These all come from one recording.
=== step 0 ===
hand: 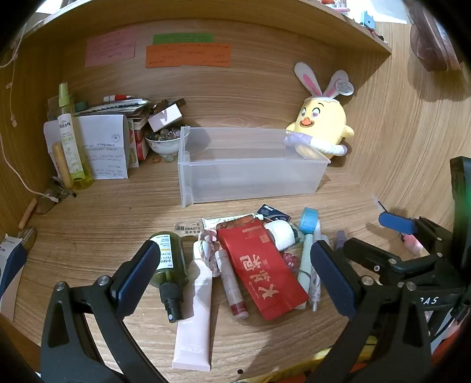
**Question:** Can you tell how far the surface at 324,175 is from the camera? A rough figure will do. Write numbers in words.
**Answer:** forty centimetres

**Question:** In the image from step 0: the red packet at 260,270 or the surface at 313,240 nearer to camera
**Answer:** the red packet at 260,270

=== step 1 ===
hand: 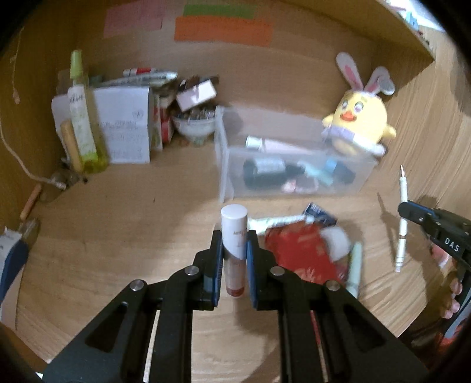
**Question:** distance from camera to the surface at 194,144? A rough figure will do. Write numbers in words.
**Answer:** thirty-five centimetres

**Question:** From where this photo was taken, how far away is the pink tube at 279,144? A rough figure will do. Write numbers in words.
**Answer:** thirty-five centimetres

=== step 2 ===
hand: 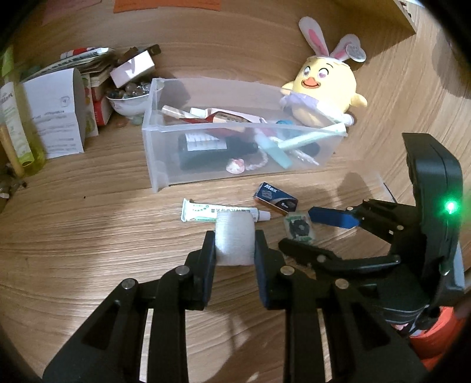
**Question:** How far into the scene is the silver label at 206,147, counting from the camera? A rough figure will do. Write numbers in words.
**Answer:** seventeen centimetres

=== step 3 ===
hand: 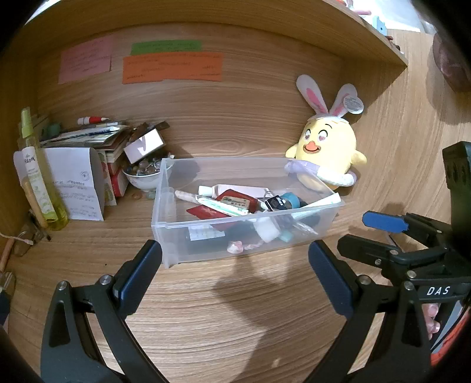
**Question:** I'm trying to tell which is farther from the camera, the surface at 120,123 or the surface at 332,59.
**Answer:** the surface at 332,59

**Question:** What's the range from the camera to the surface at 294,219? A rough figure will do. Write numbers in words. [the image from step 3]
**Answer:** twenty-two centimetres

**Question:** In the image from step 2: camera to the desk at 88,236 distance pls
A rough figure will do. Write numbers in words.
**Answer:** thirteen centimetres

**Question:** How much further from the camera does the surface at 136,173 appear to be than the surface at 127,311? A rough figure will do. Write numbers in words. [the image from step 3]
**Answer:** twenty-three centimetres

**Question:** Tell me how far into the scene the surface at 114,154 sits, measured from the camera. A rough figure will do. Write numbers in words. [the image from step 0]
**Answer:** twenty-nine centimetres

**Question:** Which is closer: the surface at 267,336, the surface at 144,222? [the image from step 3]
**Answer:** the surface at 267,336

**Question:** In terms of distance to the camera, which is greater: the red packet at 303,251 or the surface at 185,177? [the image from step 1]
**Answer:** the surface at 185,177

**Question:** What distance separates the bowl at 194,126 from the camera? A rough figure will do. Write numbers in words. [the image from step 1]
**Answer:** thirty-two centimetres

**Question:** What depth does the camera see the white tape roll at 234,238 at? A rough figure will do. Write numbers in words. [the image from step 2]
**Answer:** eleven centimetres

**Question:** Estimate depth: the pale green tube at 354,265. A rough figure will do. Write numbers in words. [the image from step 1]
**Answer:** sixteen centimetres

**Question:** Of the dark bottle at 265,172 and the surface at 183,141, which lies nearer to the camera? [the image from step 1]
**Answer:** the dark bottle at 265,172

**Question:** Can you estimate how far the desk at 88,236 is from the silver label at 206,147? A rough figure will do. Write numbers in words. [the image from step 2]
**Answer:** fifteen centimetres

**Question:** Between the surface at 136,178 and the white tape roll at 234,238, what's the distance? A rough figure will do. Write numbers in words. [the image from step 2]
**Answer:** fifteen centimetres

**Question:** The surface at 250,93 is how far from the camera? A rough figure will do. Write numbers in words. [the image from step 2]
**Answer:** twenty-nine centimetres

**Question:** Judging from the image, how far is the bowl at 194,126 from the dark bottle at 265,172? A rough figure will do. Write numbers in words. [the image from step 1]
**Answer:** eighteen centimetres

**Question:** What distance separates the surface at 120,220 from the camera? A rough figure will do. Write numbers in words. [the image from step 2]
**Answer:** fifteen centimetres

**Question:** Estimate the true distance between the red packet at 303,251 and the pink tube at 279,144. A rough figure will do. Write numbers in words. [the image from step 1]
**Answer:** twenty-four centimetres

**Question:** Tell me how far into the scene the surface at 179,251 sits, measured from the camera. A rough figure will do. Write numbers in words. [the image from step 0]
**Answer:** seventeen centimetres

